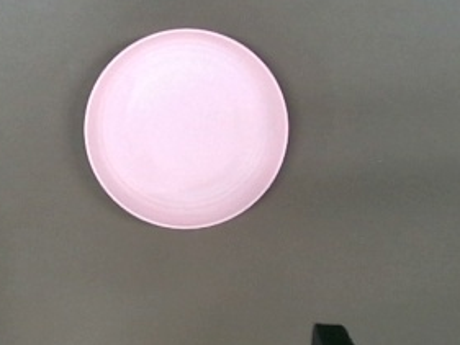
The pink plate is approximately 20.0cm in width.
